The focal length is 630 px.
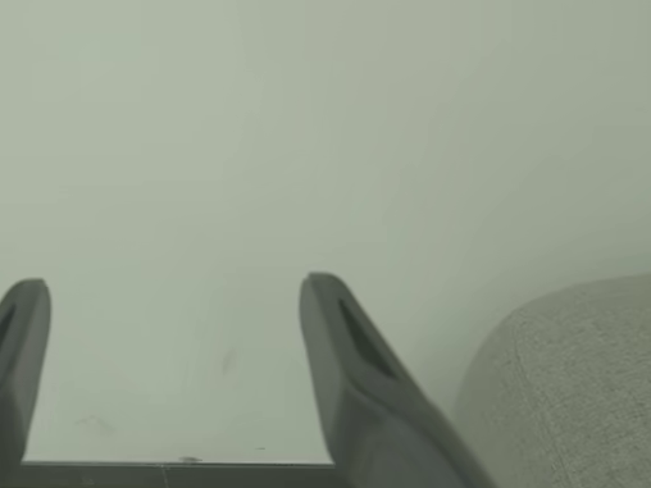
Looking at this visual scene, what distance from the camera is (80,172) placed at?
548 mm

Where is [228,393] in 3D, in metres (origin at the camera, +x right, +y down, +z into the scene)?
(-0.098, 0.158, 0.670)

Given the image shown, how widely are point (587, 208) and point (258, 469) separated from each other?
16.56 inches

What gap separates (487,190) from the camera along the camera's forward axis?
1.825 feet

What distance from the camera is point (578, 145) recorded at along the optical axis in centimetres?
53.8

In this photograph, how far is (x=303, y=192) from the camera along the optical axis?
55.8 centimetres

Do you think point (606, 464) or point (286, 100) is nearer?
point (606, 464)

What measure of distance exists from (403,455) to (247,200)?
0.490 metres

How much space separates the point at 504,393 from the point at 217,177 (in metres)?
0.277

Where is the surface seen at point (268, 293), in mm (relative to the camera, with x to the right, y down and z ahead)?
(-52, 46, 608)

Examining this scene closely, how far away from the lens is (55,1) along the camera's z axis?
0.479m

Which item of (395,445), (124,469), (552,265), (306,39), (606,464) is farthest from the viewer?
(124,469)

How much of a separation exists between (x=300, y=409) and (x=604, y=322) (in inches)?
13.40

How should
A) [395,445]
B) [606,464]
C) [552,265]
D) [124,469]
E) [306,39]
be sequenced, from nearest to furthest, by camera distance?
[395,445] → [606,464] → [306,39] → [552,265] → [124,469]

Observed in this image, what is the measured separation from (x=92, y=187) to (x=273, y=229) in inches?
6.64

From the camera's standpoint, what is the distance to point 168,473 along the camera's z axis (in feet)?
2.395

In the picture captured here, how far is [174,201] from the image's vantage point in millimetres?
562

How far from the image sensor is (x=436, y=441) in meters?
0.083

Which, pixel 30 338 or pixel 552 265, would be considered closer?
pixel 30 338

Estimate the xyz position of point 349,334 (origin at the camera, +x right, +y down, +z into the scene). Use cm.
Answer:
(0.3, 1.4, 10.0)

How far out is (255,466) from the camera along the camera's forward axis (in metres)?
0.721

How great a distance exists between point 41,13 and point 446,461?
514 millimetres

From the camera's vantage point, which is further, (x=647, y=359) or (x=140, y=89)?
(x=140, y=89)
